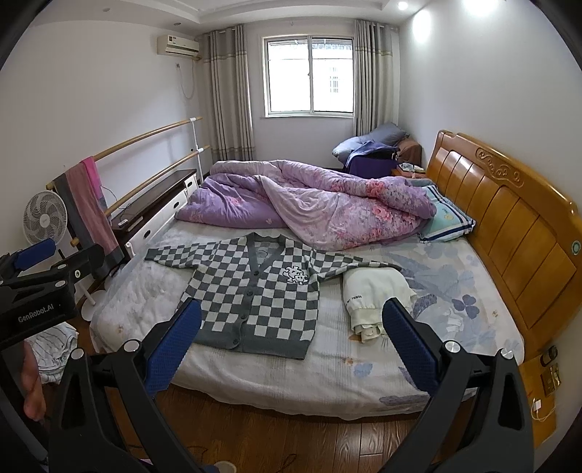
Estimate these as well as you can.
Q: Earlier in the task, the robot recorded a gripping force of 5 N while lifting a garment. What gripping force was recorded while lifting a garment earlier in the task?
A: 5 N
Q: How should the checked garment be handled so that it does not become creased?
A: Lift it gently with both grippers
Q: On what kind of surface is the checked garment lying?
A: It is lying on a bed covered with a light-coloured sheet.
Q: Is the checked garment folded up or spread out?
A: The checked garment is spread out flat.
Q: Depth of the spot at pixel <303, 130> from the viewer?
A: 11 ft
